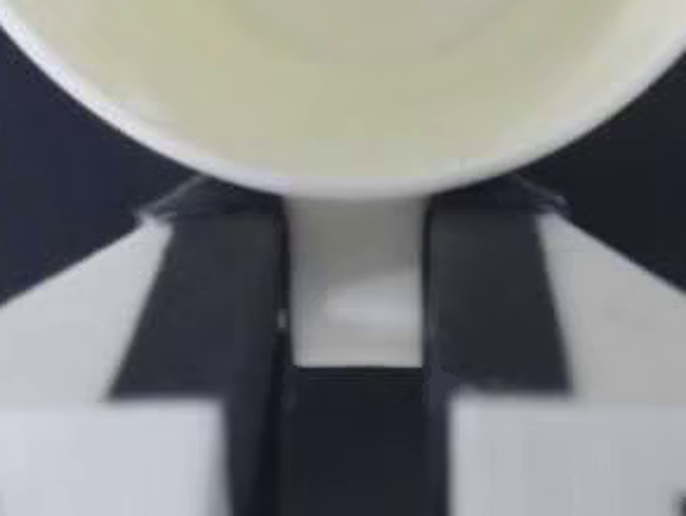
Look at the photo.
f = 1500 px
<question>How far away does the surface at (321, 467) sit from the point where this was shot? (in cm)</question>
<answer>24.0 cm</answer>
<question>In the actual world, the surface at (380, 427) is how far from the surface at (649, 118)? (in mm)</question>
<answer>64 mm</answer>
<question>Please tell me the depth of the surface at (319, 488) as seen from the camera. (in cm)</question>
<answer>24.0 cm</answer>
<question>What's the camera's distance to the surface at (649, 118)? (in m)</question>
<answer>0.230 m</answer>
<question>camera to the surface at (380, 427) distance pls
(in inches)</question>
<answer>9.4 in</answer>
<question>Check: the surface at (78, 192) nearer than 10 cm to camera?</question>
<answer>No</answer>
